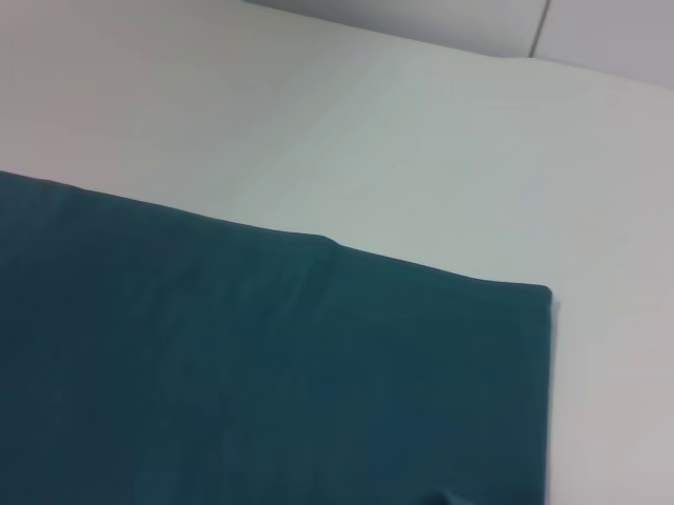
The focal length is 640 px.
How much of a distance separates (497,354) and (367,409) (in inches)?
3.65

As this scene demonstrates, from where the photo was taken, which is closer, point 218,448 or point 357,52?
point 218,448

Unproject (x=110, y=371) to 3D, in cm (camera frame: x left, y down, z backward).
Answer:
(12.6, 6.3, -34.7)

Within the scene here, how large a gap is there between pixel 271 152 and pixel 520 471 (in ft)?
1.061

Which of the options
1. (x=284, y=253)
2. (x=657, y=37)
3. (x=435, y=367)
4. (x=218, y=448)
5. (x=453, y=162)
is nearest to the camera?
(x=218, y=448)

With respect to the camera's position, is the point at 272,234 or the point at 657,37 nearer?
the point at 272,234

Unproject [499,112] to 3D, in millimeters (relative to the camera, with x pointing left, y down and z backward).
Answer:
(-153, -141, -627)

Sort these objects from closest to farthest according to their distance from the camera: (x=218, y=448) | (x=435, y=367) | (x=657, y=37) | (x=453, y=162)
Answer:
1. (x=218, y=448)
2. (x=435, y=367)
3. (x=453, y=162)
4. (x=657, y=37)

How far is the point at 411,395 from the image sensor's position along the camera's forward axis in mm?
355

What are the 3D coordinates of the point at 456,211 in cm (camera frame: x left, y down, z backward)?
(-8.8, -3.4, -49.3)

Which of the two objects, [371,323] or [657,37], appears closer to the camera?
[371,323]

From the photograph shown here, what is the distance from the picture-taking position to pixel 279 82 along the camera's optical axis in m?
0.633

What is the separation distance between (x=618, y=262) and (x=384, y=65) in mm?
341

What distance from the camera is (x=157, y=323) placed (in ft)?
1.236

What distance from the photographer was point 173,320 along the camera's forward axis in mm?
379

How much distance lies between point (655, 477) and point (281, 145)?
365mm

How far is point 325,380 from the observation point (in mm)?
357

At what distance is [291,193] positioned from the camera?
0.492m

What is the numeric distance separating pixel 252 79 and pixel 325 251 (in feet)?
0.879

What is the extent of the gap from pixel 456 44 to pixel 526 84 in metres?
0.106

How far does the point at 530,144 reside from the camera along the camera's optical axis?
1.920 feet

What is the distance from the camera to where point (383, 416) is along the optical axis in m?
0.343

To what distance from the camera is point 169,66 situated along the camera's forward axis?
632 millimetres
